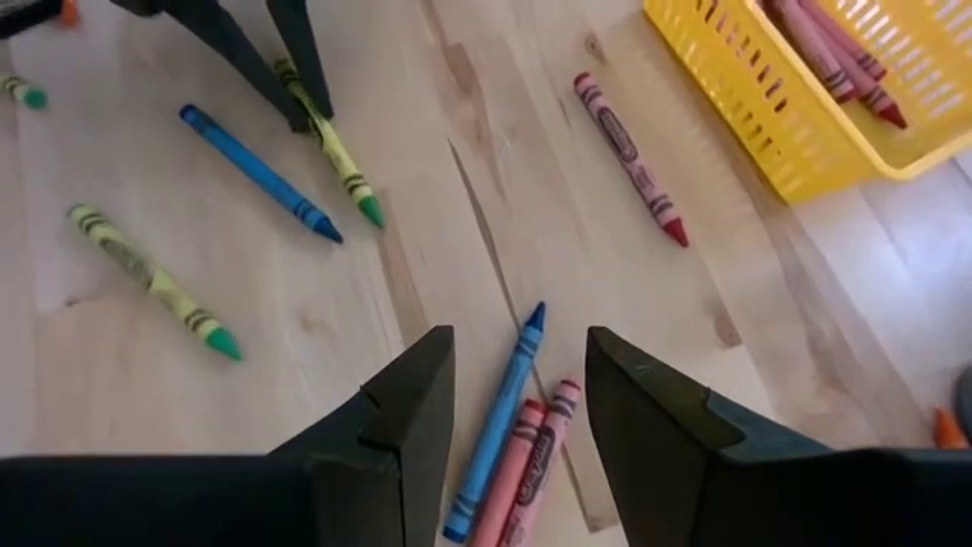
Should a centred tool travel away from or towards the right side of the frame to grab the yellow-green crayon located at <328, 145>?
away from
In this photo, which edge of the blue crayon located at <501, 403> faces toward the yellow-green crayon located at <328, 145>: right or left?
left
